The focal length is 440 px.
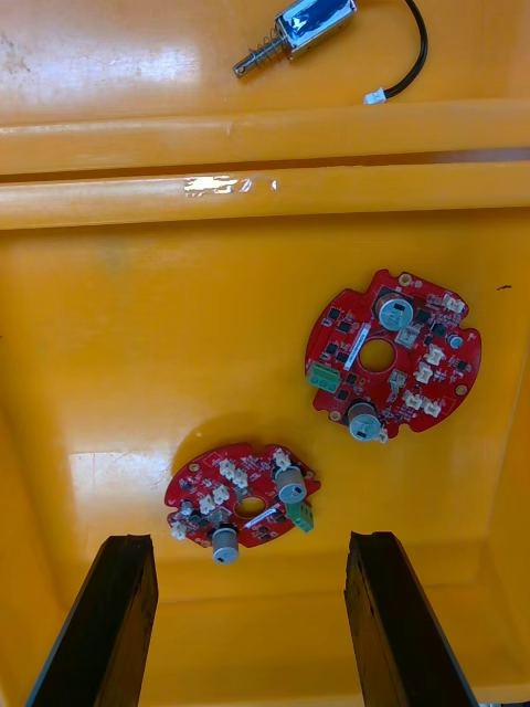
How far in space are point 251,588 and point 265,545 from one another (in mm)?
42

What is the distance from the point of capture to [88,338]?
9.15 inches

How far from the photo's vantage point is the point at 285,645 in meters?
0.287

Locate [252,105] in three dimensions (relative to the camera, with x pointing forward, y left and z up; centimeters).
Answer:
(19.3, 0.1, 10.6)

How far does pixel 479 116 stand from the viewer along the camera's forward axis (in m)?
0.139

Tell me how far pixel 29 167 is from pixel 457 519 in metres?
0.311

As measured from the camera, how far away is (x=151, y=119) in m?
0.139

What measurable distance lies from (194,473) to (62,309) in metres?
0.116

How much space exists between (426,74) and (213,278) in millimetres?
134

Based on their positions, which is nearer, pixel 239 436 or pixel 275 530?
pixel 239 436

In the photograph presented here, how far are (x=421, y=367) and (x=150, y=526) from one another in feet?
0.645

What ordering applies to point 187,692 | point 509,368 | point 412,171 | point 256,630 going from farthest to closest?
point 256,630 → point 187,692 → point 509,368 → point 412,171

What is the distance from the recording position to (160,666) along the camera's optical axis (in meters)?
0.281

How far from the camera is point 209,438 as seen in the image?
0.846 ft

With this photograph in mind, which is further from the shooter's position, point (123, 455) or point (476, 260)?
point (123, 455)

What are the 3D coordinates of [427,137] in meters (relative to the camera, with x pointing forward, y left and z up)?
(0.141, -0.057, 0.067)

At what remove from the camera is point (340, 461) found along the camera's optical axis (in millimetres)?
267

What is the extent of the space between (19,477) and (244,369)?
0.154m

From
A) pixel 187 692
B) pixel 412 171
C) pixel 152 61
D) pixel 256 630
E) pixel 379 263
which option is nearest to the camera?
pixel 412 171

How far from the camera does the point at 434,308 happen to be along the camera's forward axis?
0.723ft

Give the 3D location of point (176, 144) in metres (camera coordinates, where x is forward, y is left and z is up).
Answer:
(0.140, 0.025, 0.065)

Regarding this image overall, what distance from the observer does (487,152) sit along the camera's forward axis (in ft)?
0.474

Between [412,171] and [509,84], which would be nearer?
[412,171]
